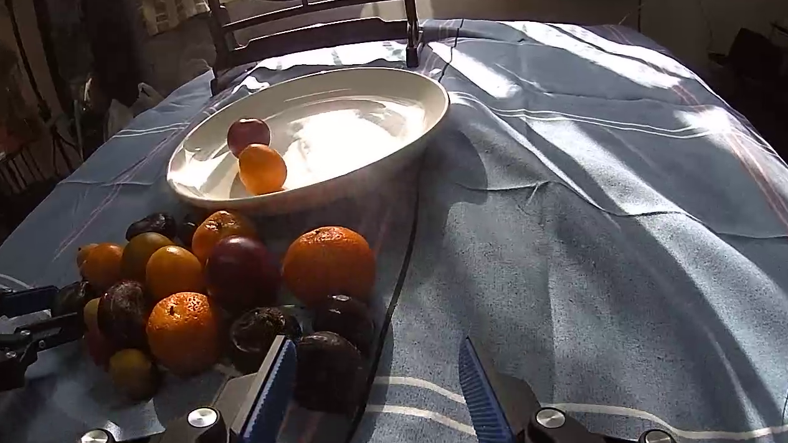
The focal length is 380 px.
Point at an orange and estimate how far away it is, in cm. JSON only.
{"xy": [332, 260], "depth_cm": 17.6}
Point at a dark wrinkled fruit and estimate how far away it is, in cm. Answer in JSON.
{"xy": [329, 381], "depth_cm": 14.5}
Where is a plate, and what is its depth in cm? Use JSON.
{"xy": [343, 128], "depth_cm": 34.8}
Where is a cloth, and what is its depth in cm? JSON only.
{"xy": [588, 218], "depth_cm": 20.7}
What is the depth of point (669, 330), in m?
0.145
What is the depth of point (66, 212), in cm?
35.9
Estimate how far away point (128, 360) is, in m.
0.159
